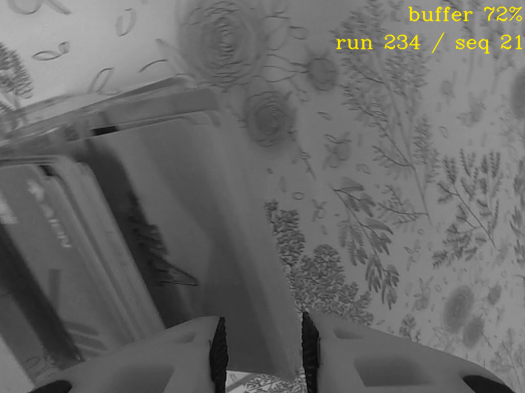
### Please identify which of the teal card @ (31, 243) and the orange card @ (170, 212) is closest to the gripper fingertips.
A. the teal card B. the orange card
B. the orange card

